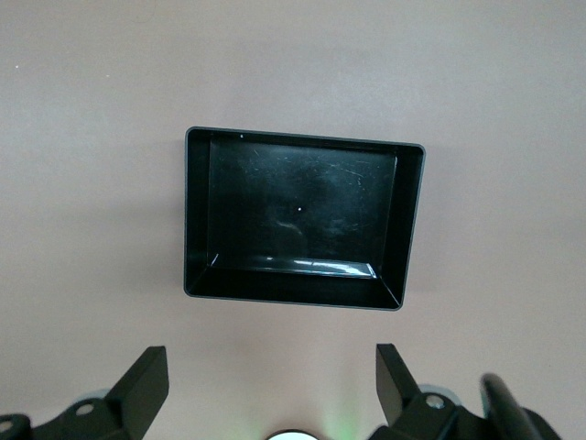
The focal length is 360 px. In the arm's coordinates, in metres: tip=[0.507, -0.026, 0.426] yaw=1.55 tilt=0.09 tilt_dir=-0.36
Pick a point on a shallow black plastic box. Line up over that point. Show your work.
Shallow black plastic box: at (298, 219)
Going straight down, the gripper lands at: (293, 204)
Gap right in the picture ≈ 0.007 m
Gap up in the picture ≈ -0.025 m
Picture right, in the arm's axes = (cos(yaw), sin(yaw)) = (cos(1.55), sin(1.55)) = (0.021, 1.000)
Picture up, in the arm's axes = (-sin(yaw), cos(yaw)) = (-1.000, 0.021)
Move = gap right × picture right + gap up × picture up = 0.007 × (0.021, 1.000) + (-0.025) × (-1.000, 0.021) = (0.025, 0.006) m
New position = tip + move = (0.507, -0.026) + (0.025, 0.006) = (0.532, -0.020) m
Length of the move = √(0.025² + 0.006²) = 0.026 m
Lined up before moving (within 0.02 m)? 0.026 ≥ 0.02, so no
